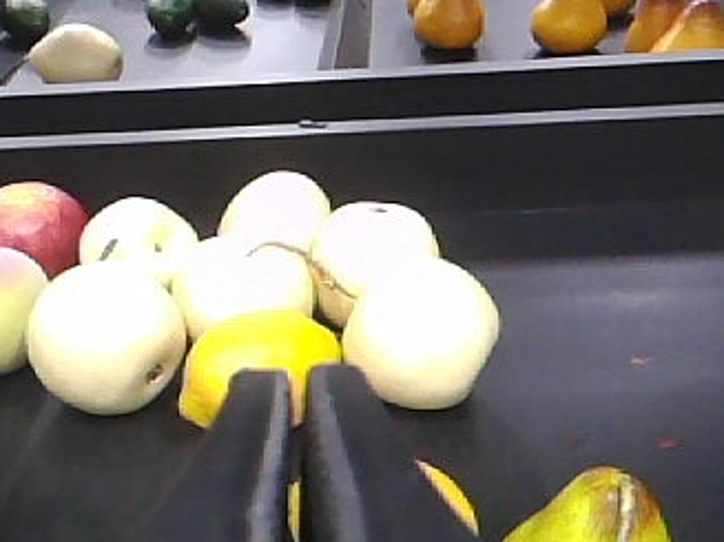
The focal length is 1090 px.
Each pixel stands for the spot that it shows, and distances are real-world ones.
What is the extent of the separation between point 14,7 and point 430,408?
2.818ft

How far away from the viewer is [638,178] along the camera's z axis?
2.699 ft

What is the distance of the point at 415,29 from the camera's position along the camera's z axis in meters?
1.266

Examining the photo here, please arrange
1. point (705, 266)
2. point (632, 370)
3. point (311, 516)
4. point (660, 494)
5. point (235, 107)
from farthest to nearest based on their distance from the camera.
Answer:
1. point (235, 107)
2. point (705, 266)
3. point (632, 370)
4. point (660, 494)
5. point (311, 516)

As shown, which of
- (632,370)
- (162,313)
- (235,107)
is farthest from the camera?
(235,107)

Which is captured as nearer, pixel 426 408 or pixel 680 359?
pixel 426 408

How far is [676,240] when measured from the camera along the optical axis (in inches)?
30.75

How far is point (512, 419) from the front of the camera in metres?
0.600

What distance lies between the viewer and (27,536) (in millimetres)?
530

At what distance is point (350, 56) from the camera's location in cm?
110.8

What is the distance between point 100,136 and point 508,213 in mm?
311

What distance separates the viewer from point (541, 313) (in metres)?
0.697

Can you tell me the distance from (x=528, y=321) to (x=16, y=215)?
333mm

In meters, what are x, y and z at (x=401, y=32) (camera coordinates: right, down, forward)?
(0.047, -0.279, 1.265)

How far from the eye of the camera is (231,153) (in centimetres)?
80.1

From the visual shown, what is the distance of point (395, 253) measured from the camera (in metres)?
0.647

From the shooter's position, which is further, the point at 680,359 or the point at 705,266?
the point at 705,266

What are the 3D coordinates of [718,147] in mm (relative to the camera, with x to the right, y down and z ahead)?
(257, -91, 811)

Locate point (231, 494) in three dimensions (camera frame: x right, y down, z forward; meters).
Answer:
(-0.011, 0.018, 0.090)

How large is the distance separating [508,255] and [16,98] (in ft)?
1.393

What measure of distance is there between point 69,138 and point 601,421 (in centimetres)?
43.9

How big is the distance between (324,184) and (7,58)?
1.852ft
